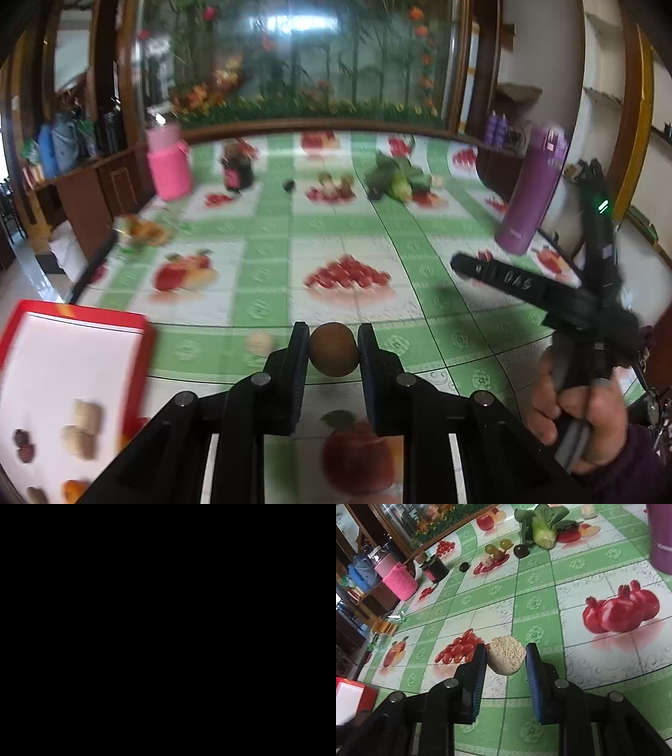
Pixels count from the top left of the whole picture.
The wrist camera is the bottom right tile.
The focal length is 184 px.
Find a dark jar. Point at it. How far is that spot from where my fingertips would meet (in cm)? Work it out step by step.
Where the fingertips would meet: at (505, 654), depth ~ 12.9 cm
Dark jar: at (435, 569), depth ~ 44.5 cm
Ahead = object depth - fingertip depth = 44.5 - 12.9 = 31.6 cm
Right of the fingertips ~ -17.9 cm
Down from the fingertips ~ -12.4 cm
Straight-line distance = sqrt(ahead**2 + right**2 + down**2) = sqrt(31.6**2 + (-17.9)**2 + (-12.4)**2) = 38.4 cm
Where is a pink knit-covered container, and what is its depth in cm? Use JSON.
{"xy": [401, 585], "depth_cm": 47.6}
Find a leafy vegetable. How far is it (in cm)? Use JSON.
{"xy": [544, 526], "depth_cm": 30.4}
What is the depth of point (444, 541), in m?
0.55
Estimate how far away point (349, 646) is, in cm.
271.1
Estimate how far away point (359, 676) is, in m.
0.34
